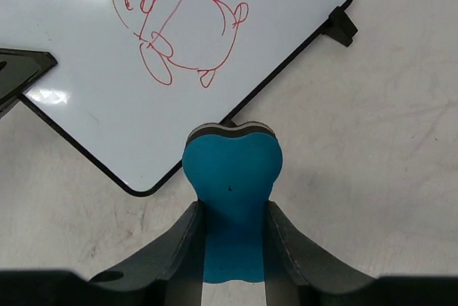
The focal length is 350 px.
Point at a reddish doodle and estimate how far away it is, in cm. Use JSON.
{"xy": [185, 27], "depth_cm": 32.1}
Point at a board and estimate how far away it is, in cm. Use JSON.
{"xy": [165, 40], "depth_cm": 32.1}
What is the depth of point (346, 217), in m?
0.32
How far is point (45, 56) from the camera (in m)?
0.29
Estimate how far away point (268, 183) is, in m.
0.14
